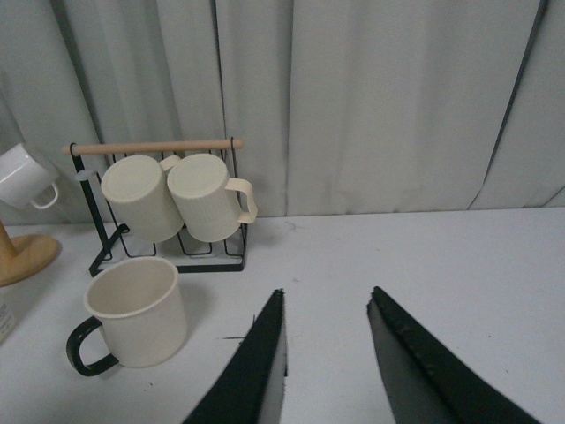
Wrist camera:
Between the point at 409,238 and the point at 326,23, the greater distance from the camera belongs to the point at 409,238.
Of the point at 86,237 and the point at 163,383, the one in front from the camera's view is the point at 163,383.
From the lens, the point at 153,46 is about 46.6 cm away.
